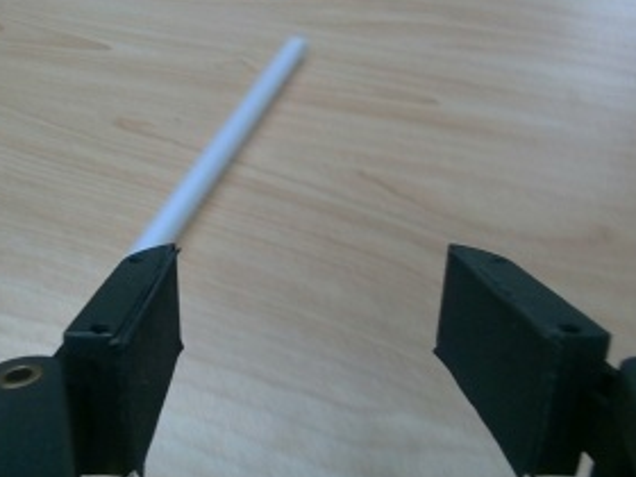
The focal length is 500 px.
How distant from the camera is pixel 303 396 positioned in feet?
0.502

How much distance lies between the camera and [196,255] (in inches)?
7.13

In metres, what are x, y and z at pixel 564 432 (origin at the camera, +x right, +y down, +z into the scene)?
(0.036, 0.029, 0.075)

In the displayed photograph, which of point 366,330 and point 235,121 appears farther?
point 235,121

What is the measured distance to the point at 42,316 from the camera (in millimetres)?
164

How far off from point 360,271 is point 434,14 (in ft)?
0.581

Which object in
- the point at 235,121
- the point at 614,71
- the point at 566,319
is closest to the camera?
the point at 566,319

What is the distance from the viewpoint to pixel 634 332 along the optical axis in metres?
0.170

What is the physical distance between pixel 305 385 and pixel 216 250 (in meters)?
0.060

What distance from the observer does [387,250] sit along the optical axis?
0.608 feet

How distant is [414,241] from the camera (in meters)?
0.188

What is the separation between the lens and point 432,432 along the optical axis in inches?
5.86

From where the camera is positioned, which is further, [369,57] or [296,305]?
[369,57]

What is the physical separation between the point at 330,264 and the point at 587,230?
0.097m

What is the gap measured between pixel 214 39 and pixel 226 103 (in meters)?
0.055

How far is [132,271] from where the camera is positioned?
86 millimetres

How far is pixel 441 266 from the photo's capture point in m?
0.183

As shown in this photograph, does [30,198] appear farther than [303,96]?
No

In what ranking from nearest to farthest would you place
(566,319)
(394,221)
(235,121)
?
1. (566,319)
2. (394,221)
3. (235,121)

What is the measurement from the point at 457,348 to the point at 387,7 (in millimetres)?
242

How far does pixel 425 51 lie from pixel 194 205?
0.488ft

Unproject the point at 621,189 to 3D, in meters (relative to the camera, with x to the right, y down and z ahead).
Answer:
(0.119, -0.019, 0.207)

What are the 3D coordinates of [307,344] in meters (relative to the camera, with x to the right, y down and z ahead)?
(-0.004, 0.035, 0.163)
